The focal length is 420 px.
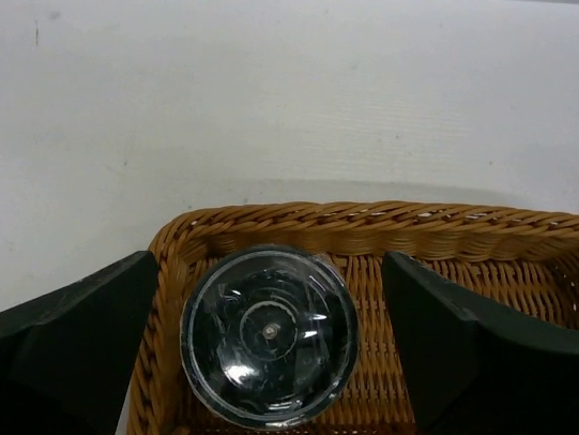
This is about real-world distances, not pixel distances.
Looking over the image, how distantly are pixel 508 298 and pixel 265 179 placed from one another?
190mm

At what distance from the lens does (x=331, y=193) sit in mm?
310

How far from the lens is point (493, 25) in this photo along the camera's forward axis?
14.48 inches

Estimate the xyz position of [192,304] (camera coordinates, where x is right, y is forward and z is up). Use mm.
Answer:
(-34, 146, -31)

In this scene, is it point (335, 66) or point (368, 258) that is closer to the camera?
point (368, 258)

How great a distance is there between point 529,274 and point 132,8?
1.210ft

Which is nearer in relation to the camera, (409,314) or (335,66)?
(409,314)

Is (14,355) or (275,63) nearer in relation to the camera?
(14,355)

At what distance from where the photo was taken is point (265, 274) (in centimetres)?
14.9

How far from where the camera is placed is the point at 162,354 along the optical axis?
214 millimetres

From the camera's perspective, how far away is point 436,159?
326 mm

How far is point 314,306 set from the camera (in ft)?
0.484

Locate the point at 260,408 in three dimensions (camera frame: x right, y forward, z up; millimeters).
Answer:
(-10, 139, -64)

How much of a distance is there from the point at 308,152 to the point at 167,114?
11.2cm

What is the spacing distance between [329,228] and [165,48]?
208mm

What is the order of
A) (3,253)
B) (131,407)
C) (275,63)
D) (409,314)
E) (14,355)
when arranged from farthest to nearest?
1. (275,63)
2. (3,253)
3. (131,407)
4. (409,314)
5. (14,355)

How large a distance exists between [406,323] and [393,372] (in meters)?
0.168

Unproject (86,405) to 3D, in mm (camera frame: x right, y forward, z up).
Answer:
(-49, 99, -45)

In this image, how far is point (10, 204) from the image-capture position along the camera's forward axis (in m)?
0.286

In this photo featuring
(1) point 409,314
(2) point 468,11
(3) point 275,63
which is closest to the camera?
(1) point 409,314

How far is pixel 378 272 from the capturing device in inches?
11.28

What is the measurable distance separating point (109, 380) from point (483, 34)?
39.0cm

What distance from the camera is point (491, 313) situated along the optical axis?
87 millimetres
